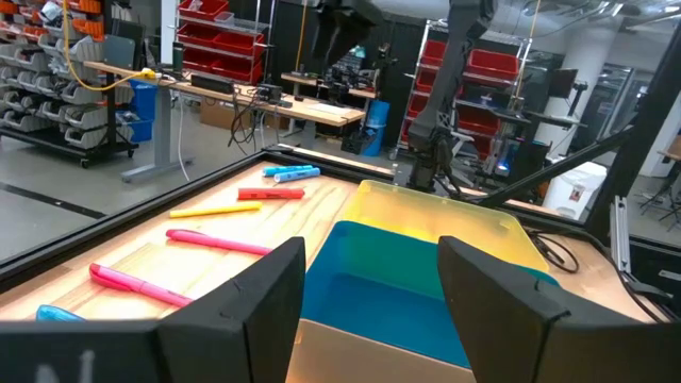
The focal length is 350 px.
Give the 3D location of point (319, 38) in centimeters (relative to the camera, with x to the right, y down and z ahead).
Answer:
(-4.0, -26.2, 57.7)

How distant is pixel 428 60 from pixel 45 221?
3802 millimetres

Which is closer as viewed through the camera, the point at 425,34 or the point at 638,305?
the point at 638,305

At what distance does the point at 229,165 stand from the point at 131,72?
76.70 inches

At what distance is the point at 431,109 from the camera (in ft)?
2.32

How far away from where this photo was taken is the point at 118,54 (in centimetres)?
229.9

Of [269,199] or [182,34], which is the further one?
[182,34]

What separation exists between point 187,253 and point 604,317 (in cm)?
42.4

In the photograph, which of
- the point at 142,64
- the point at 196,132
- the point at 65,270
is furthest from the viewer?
the point at 196,132

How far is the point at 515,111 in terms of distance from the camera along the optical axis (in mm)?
3457

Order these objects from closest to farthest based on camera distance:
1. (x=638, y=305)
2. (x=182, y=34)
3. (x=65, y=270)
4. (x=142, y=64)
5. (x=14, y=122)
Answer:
(x=65, y=270) → (x=638, y=305) → (x=142, y=64) → (x=14, y=122) → (x=182, y=34)

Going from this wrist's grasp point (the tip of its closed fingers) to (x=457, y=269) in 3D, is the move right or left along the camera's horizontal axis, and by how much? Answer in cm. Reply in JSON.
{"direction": "right", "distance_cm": 2.0}

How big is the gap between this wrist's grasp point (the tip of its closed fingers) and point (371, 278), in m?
0.33

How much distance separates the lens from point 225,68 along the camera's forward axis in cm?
424.8

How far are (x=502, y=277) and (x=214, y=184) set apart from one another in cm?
60.6

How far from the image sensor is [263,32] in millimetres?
4200

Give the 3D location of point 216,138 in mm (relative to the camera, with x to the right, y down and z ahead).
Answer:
(-1408, -618, 3816)

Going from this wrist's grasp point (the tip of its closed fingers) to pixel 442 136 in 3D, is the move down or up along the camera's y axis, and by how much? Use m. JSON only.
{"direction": "up", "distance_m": 0.138}

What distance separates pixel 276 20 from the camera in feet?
13.77

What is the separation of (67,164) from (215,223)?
284.0 cm

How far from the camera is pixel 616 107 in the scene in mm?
4025

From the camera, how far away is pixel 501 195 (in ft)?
2.36

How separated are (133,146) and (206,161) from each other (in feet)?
2.02

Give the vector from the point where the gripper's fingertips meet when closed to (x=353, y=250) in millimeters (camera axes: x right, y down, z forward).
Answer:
(2, 48, 306)

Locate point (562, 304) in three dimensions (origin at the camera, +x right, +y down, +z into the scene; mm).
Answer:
(40, 20, 63)

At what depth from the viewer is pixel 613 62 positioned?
3.98 m

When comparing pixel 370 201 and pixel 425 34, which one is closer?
pixel 370 201
